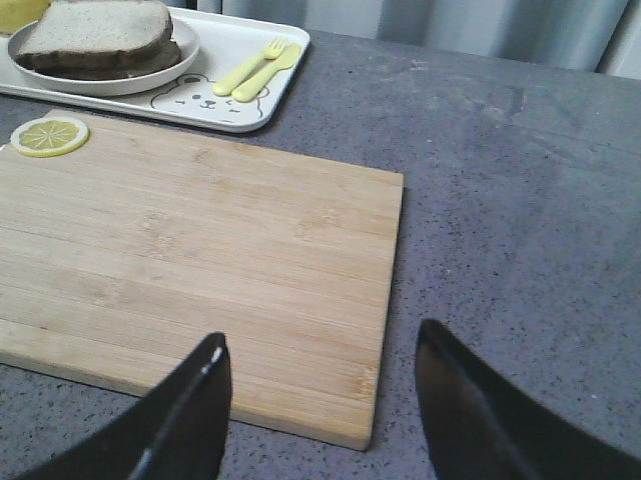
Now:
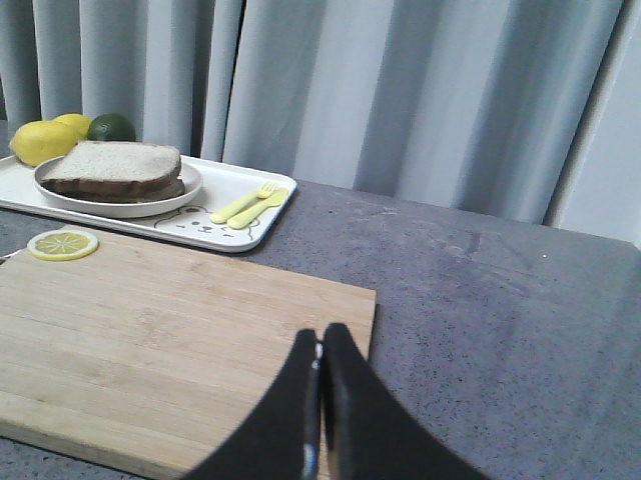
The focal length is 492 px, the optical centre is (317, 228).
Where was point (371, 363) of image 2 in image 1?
[398, 261]
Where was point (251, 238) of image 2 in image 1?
[261, 113]
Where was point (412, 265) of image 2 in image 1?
[444, 135]
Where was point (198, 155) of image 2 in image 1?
[194, 6]
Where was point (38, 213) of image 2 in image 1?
[21, 95]
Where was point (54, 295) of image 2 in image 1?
[46, 200]
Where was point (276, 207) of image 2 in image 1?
[288, 70]
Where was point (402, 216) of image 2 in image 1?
[433, 71]
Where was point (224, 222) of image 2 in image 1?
[229, 94]
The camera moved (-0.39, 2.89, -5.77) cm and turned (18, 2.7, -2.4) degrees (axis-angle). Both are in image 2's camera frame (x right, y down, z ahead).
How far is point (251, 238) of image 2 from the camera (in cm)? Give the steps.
Same point in image 1: (261, 113)
Lens distortion: small
Without the rotation = (261, 113) rotated by (-18, -2.7, 2.4) degrees = (240, 267)
Shift in y = 267 - 238 = 29 px
Pixels from centre = 267 - 228 = 39 px
Depth = (focal length * move down - pixels from centre * move ahead) / shift = (492 * 2.89 - 39 * (-5.77)) / 29 = (1421.88 - (-225.03)) / 29 = 1646.91 / 29 = 56.8 cm
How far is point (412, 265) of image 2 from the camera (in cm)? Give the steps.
Same point in image 1: (444, 135)
Lens distortion: small
Without the rotation = (444, 135) rotated by (-18, -2.7, 2.4) degrees = (419, 296)
Shift in y = 296 - 265 = 31 px
Pixels from centre = 296 - 228 = 68 px
Depth = (focal length * move down - pixels from centre * move ahead) / shift = (492 * 2.89 - 68 * (-5.77)) / 31 = (1421.88 - (-392.36)) / 31 = 1814.24 / 31 = 58.5 cm
